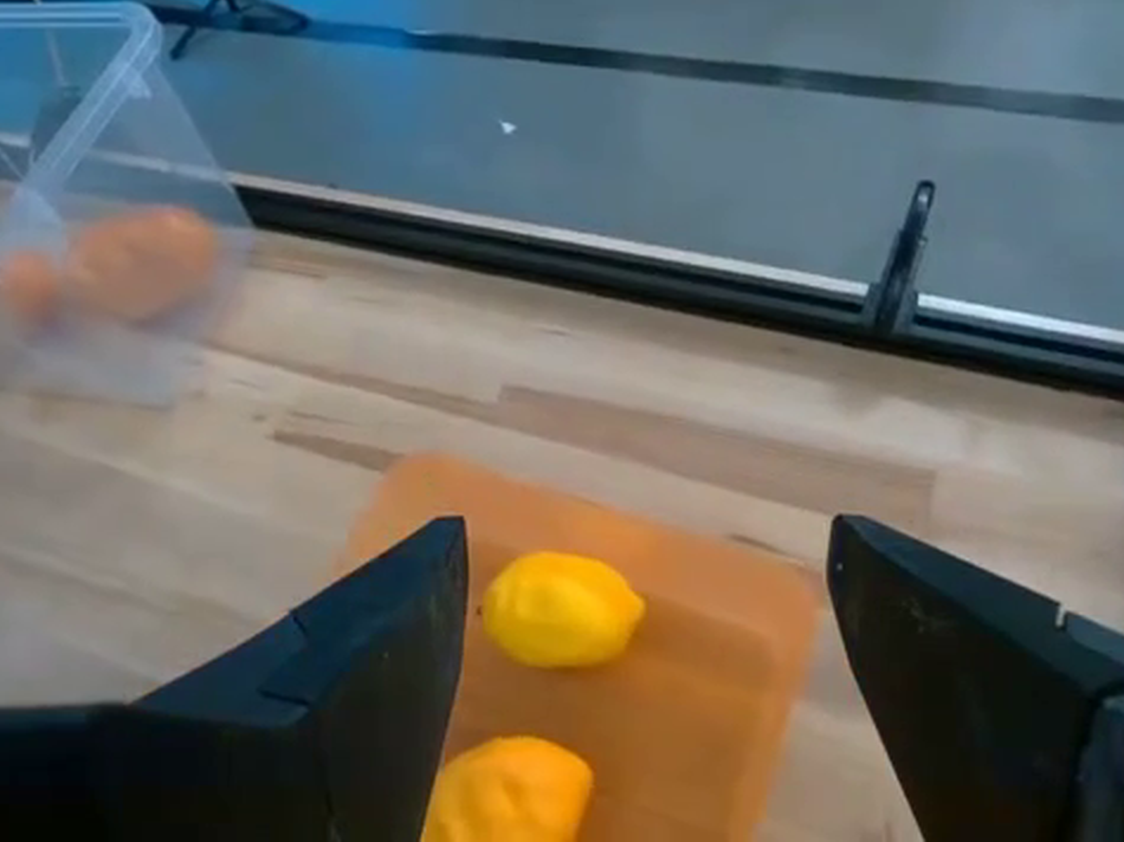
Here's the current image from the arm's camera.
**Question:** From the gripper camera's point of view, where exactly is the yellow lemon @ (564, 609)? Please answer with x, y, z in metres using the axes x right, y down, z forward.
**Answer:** (-0.012, 0.078, 0.314)

